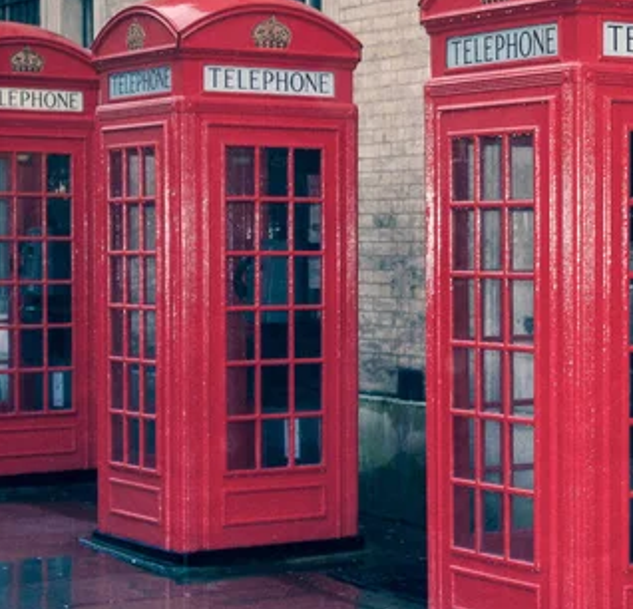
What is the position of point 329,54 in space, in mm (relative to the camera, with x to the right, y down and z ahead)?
(71, -1360, 10070)

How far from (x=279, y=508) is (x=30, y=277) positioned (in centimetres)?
346

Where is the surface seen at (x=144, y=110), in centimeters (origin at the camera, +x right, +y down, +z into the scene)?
(-93, -105, 1003)

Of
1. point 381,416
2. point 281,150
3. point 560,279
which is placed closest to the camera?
point 560,279

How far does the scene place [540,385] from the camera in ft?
24.2

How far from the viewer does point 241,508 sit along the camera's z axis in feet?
33.3

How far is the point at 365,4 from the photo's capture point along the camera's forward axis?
1239 centimetres

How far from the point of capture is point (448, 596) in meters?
7.97

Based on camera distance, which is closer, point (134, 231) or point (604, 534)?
point (604, 534)

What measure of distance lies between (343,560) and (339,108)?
2517 millimetres

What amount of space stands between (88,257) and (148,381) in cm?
269

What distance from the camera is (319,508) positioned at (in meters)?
10.4

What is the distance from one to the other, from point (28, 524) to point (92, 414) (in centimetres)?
152

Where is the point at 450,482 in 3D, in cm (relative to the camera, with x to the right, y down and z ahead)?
(58, 77, 794)

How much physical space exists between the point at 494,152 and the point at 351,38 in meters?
2.77

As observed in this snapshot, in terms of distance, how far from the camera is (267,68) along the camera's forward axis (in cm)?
989

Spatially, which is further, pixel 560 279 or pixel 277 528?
pixel 277 528

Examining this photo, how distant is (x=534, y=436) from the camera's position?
24.4 feet

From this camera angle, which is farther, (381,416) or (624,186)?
(381,416)

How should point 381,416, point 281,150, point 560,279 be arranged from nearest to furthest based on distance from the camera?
point 560,279 → point 281,150 → point 381,416

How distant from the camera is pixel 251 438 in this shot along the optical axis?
10162 millimetres

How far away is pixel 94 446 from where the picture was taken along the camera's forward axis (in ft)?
43.1

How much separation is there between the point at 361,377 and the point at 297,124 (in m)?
2.99
